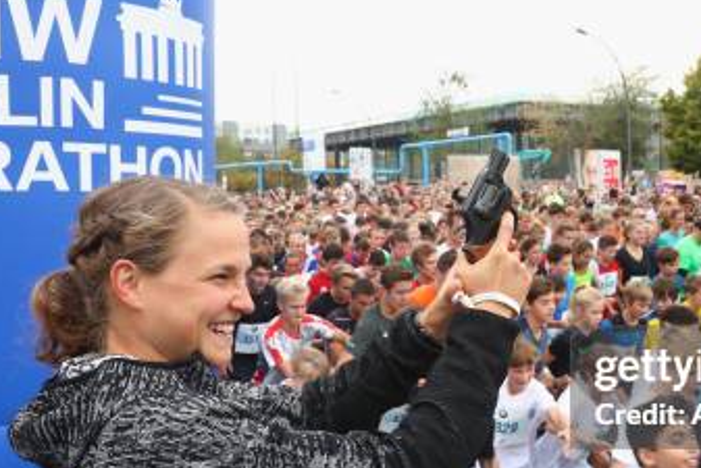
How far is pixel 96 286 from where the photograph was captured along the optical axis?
1323 millimetres

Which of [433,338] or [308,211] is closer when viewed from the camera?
[433,338]

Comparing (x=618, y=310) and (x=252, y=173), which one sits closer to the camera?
(x=618, y=310)

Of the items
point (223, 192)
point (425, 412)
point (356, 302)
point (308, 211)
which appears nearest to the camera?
point (425, 412)

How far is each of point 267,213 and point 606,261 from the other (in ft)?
31.8

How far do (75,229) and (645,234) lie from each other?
8.31 metres

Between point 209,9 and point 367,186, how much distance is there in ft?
78.9

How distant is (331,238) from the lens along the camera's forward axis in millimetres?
9939

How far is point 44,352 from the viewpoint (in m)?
1.44

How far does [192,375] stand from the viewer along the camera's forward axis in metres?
1.26

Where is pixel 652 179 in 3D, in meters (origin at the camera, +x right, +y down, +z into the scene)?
(12.10, -2.18, 35.82)

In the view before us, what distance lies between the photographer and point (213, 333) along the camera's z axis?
1260mm

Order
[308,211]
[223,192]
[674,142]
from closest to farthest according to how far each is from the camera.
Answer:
[223,192]
[308,211]
[674,142]

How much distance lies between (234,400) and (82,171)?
2.98 meters

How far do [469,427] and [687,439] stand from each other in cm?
223

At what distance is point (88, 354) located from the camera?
131 cm

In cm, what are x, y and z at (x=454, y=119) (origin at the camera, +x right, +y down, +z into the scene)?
(673, -739, 5896)

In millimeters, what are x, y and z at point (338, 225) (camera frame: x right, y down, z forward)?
(-149, -104, 11792)

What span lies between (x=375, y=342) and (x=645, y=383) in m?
2.45

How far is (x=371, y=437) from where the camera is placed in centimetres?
111

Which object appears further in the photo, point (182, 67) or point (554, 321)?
point (554, 321)

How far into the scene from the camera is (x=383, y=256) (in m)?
8.97

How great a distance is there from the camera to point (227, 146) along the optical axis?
67145 millimetres
